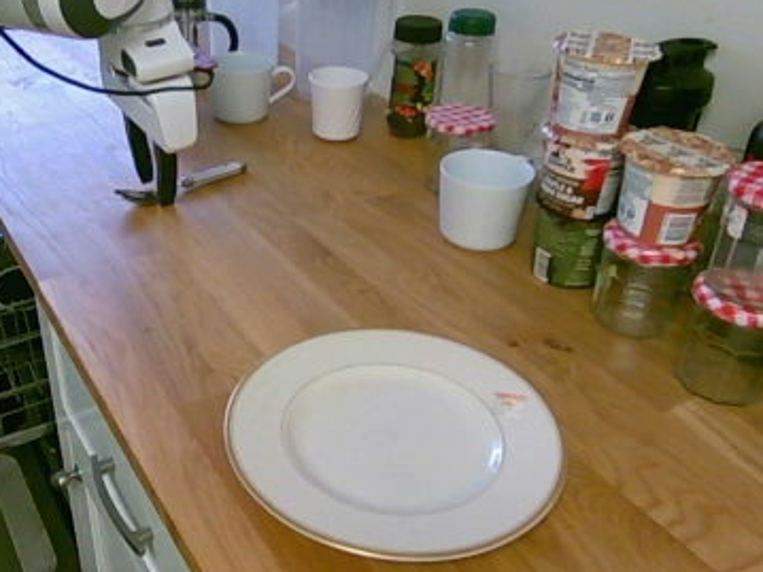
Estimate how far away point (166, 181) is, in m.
0.944
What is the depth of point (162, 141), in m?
0.865
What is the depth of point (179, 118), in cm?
85.4
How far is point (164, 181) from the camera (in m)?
0.942
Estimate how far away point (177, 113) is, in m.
0.851
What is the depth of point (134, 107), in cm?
92.0
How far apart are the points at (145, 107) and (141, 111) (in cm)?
2.0
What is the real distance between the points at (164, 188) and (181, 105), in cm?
12.6
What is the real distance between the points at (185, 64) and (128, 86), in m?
0.112
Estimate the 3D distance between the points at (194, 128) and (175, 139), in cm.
2.4
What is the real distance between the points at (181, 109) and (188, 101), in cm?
1.1
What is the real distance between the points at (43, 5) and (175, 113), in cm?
16.8
